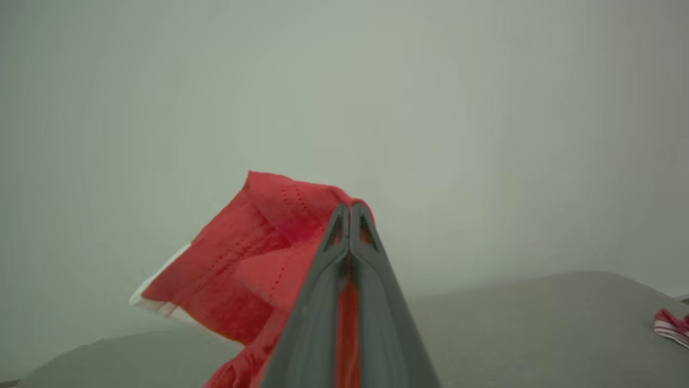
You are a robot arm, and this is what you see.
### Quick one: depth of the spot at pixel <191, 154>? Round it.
I'd say 48 centimeters.

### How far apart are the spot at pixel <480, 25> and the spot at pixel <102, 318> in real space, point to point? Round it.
Approximately 97 centimeters.

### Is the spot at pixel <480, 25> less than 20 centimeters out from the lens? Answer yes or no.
No.

